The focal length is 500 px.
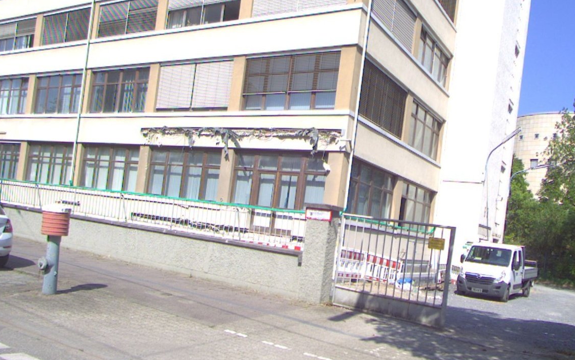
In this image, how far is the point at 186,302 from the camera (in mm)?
8646

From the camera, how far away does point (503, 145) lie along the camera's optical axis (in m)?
31.6

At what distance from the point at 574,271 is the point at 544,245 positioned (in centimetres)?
803

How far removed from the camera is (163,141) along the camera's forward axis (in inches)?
1040

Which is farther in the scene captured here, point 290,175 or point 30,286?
point 290,175

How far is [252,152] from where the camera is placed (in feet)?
76.2

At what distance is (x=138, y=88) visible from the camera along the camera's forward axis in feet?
94.0

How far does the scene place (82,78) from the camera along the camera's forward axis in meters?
30.7

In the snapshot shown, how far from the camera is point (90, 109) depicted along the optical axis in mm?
30831

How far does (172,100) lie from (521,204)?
112 feet

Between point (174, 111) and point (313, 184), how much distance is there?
924 centimetres

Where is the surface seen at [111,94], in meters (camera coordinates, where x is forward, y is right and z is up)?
(35.83, -11.84, 5.48)

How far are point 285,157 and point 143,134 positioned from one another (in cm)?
896

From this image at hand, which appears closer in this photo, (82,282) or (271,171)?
(82,282)

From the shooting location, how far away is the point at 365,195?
2290 centimetres

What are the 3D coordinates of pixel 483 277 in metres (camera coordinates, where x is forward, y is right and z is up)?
(18.84, 7.72, -3.64)

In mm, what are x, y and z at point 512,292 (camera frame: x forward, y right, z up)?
(19469, 9227, -4380)

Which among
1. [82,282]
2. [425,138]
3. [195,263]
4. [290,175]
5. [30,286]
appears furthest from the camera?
[425,138]

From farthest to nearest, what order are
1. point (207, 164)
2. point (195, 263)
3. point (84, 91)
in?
1. point (84, 91)
2. point (207, 164)
3. point (195, 263)

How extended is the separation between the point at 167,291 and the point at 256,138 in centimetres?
1398

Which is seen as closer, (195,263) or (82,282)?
(82,282)

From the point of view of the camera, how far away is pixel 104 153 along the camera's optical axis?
3001 cm

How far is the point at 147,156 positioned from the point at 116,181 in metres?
3.27
